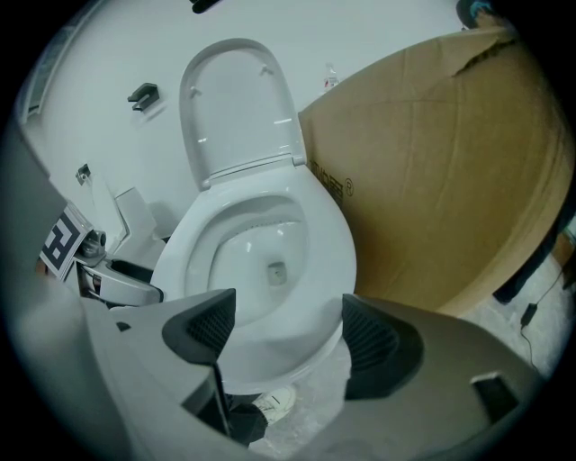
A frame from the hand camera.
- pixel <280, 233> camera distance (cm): 45.5
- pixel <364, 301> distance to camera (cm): 6.9
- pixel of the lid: <238, 108>
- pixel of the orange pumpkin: not visible
